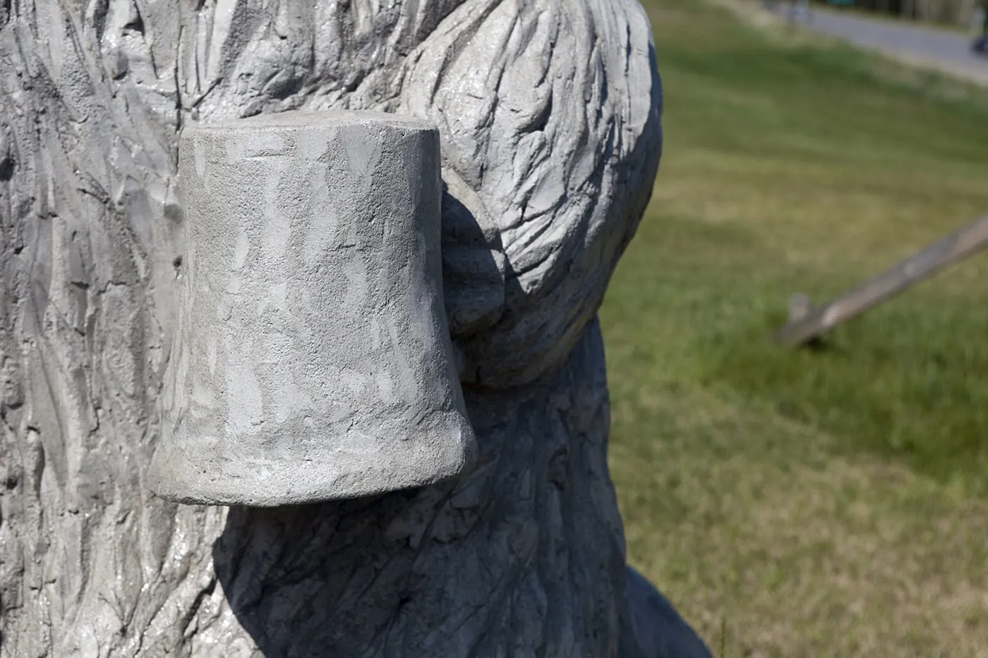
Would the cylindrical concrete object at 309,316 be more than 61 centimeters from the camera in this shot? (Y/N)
Y
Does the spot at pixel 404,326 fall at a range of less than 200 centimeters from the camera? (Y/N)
Y
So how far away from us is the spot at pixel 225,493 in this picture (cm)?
138.2 centimeters
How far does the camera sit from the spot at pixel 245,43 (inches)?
58.7 inches
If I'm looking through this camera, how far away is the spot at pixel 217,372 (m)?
1.400 meters
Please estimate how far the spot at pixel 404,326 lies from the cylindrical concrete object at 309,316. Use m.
0.075 meters
